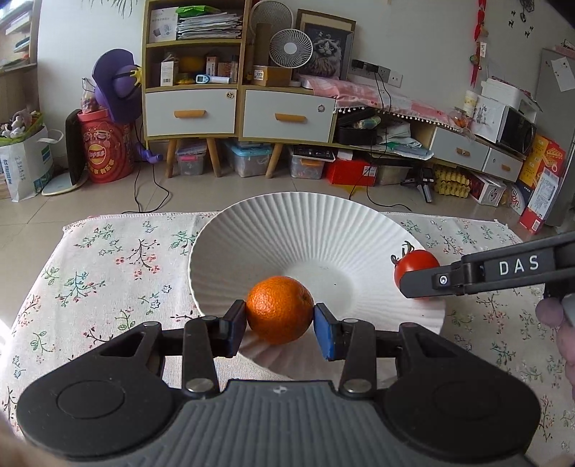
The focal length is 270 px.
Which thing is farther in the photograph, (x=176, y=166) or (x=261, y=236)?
(x=176, y=166)

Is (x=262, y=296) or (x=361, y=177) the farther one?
(x=361, y=177)

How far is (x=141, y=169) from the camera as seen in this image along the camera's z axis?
1.09 metres

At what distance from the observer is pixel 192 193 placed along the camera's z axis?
98.3 centimetres

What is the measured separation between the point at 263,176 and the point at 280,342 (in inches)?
42.24

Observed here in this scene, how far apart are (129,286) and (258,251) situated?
12.2 cm

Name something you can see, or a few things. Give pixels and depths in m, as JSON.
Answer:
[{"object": "floral-clothed table", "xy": [108, 266], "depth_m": 0.225}, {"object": "ribbed white bowl", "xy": [306, 230], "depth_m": 0.265}]

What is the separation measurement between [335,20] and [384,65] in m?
0.35

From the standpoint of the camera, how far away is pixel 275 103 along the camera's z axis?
90.6 centimetres

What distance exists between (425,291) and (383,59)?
140.1cm

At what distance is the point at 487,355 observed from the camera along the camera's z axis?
18.1cm

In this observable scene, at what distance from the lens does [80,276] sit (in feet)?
0.69

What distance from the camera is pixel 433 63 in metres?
1.04

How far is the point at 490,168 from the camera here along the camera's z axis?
119.3 cm

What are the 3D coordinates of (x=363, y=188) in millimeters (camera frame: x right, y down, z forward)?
(383, -261, 1165)

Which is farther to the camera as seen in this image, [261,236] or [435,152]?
[435,152]

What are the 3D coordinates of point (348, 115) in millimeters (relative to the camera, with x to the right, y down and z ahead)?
(278, -526, 964)

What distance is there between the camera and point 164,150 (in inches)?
39.92
